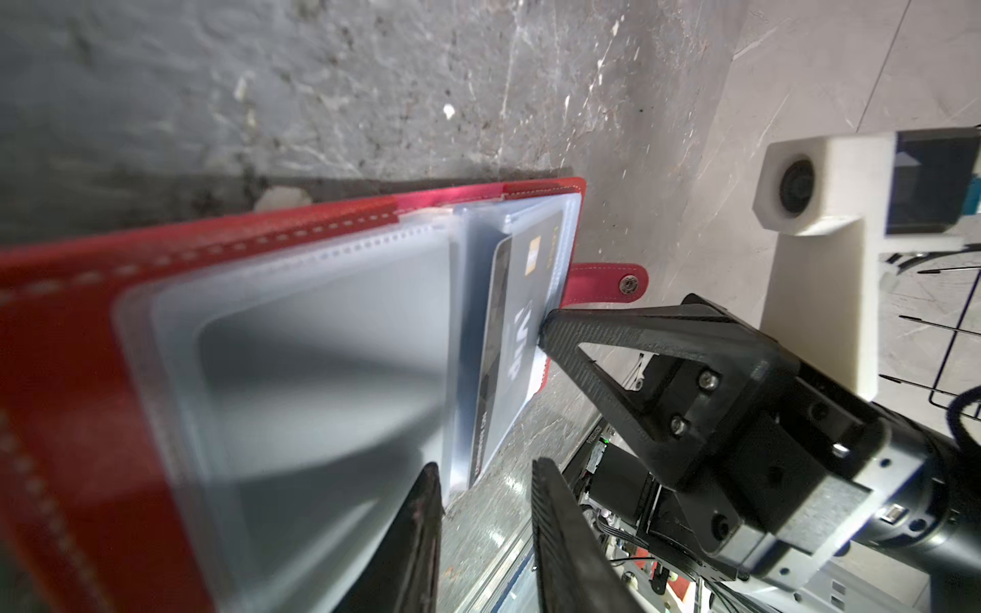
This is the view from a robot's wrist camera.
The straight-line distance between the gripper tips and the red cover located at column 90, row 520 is 8cm.
